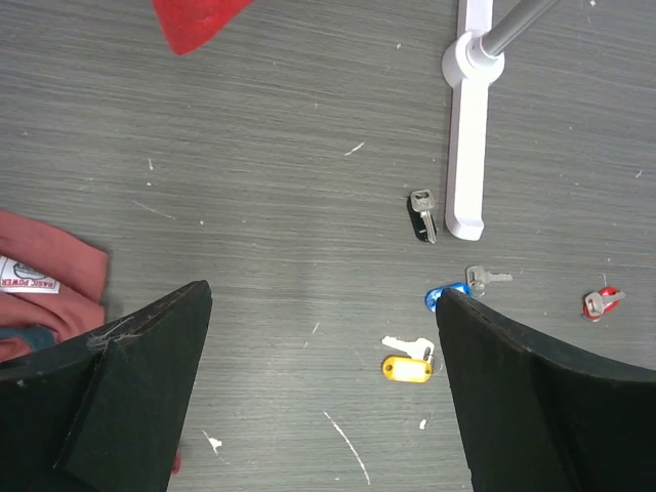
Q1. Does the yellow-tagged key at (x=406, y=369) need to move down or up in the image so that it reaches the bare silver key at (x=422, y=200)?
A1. up

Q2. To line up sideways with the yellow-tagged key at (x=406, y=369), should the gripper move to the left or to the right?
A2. right

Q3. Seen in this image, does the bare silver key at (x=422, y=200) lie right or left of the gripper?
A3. right

